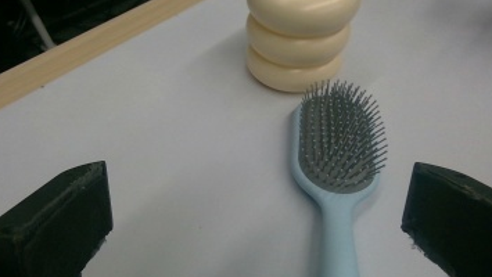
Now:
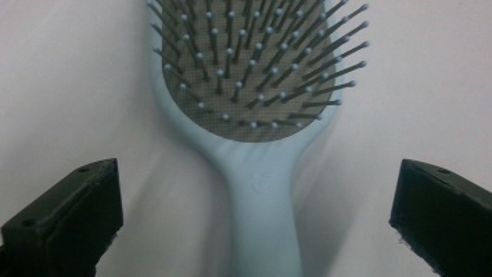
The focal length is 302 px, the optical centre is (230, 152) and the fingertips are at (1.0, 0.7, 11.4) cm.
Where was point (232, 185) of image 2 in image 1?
[323, 210]
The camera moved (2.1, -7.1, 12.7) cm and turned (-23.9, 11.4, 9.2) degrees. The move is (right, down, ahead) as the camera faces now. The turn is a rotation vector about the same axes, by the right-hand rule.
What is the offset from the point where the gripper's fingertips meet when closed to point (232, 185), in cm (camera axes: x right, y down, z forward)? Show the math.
In image 1: (323, 210)
Lens distortion: small
Without the rotation = (323, 210) rotated by (23.9, -11.4, -9.2) degrees = (258, 72)
Parallax in y = 72 - 185 = -113 px
Pixels from centre = 72 - 152 = -80 px
Depth = (focal length * move down - pixels from centre * move ahead) / parallax = (302 * (-7.1) - (-80) * 12.7) / (-113) = (-2144.2 - (-1016)) / (-113) = -1128.2 / (-113) = 10.0 cm
Right of the camera = (x - centre x) * depth / focal length = (232 - 230) * 10.0 / 302 = 0.1 cm
Down from the camera = (y - centre y) * depth / focal length = (185 - 152) * 10.0 / 302 = 1.1 cm
From the fingertips = (right, down, depth) - fingertips = (0.1, 1.1, 10.0) - (1.0, 0.7, 11.4) = (-0.9, 0.4, -1.4) cm
If I closed now, would that point be between the fingertips? yes
